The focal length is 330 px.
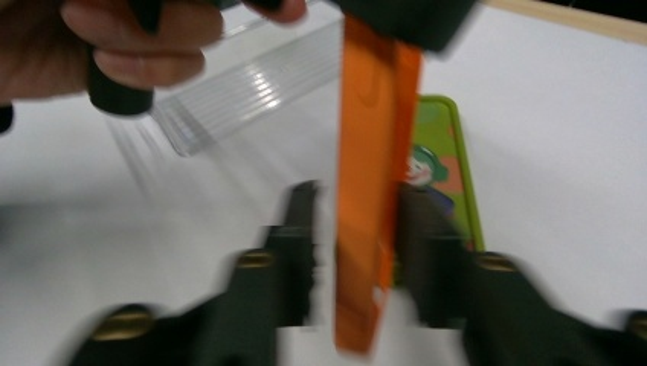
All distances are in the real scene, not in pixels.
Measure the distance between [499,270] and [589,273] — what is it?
0.137 meters

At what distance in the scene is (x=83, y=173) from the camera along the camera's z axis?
0.857 ft

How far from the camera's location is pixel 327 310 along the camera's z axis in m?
0.166

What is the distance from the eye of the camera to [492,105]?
0.252m

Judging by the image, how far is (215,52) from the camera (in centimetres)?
36.8

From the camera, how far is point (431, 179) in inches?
7.80

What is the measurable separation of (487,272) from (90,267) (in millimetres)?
224

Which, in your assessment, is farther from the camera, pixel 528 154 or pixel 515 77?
pixel 515 77

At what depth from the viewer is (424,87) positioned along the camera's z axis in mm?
279

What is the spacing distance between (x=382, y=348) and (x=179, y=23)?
17.0 centimetres

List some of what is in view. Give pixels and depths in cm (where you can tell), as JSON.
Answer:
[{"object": "green pictured phone-sized slab", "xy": [444, 170], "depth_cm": 20.2}, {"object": "clear ribbed tray", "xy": [252, 92]}]

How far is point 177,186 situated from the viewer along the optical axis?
23.7 cm

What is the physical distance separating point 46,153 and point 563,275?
386mm

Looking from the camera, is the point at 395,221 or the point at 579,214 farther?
the point at 579,214

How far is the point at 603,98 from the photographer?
0.242 m

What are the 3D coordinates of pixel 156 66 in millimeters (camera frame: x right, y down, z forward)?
(-77, -55, 152)

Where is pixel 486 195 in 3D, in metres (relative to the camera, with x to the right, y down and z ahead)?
(0.098, 0.007, 0.198)

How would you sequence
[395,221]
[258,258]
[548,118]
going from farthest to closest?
1. [548,118]
2. [395,221]
3. [258,258]
